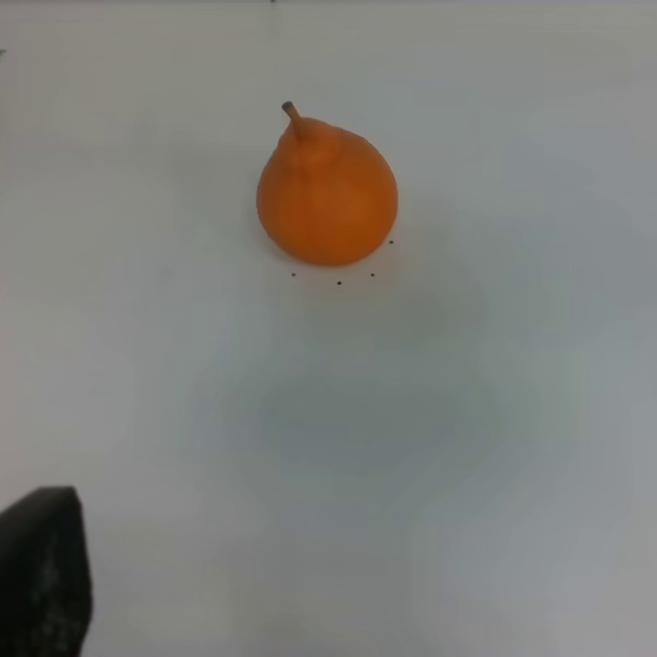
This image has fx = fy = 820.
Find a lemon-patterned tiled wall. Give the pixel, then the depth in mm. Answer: This photo doesn't show any lemon-patterned tiled wall.
Is the gripper to the left of the orange seen at [327, 192] in the image? Reply YES or NO. Answer: NO
